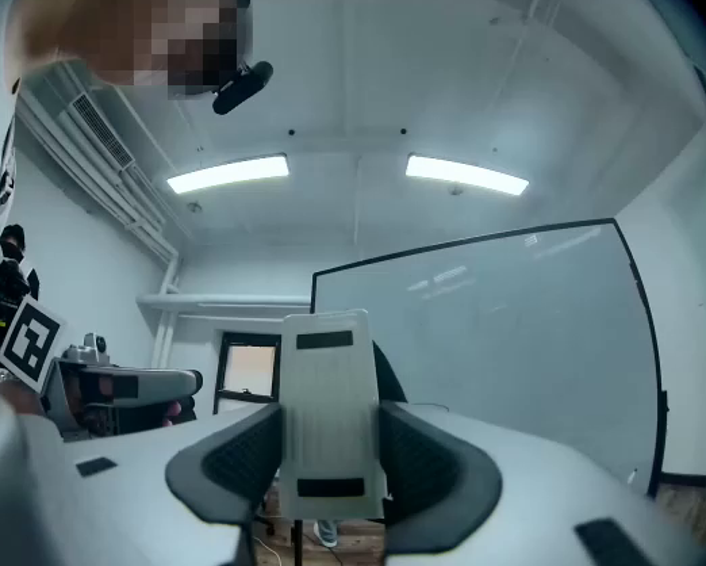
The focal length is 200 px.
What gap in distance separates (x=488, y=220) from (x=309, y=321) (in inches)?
135.00

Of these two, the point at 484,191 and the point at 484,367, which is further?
the point at 484,191

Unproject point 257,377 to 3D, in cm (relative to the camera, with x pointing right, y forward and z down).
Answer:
(-128.9, 242.6, 127.5)

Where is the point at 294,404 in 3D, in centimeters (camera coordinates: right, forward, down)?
(-2.8, 8.8, 5.9)

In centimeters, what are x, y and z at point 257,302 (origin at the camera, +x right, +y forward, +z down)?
(-101.7, 204.0, 19.9)

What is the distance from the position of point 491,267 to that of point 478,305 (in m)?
0.131

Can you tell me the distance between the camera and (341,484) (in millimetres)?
69

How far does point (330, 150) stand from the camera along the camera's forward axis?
198.4cm

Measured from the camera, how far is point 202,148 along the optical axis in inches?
67.91

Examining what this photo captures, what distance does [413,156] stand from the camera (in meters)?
1.528

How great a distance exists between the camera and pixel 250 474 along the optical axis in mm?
53

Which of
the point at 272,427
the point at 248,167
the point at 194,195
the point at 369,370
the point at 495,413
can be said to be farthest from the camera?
the point at 194,195

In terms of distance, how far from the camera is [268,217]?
265.7 cm

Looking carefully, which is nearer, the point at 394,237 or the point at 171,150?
the point at 171,150

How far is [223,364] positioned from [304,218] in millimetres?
2344

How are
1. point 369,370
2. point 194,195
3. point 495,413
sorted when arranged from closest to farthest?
point 369,370, point 495,413, point 194,195

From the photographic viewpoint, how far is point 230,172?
4.888ft

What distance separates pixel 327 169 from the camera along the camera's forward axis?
7.102ft

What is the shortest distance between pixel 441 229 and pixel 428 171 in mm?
1472

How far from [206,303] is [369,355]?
2.522 meters

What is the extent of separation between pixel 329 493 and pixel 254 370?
2.955 meters

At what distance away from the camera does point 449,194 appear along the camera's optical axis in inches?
95.28

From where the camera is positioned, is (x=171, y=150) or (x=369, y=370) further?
(x=171, y=150)
